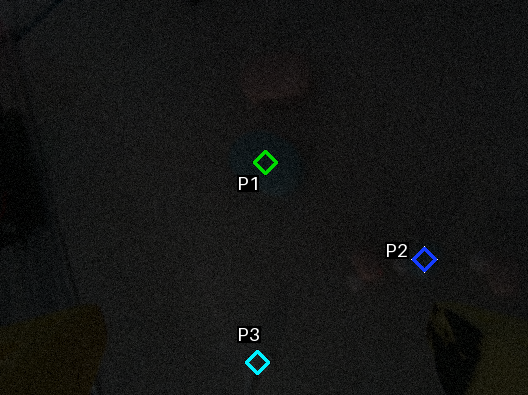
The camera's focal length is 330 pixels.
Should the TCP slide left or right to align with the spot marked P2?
Right.
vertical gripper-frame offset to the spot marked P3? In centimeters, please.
Down: 11.7 centimetres.
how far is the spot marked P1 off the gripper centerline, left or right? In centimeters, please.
Right: 0.2 centimetres.
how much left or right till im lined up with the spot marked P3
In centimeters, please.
Left: 0.3 centimetres.
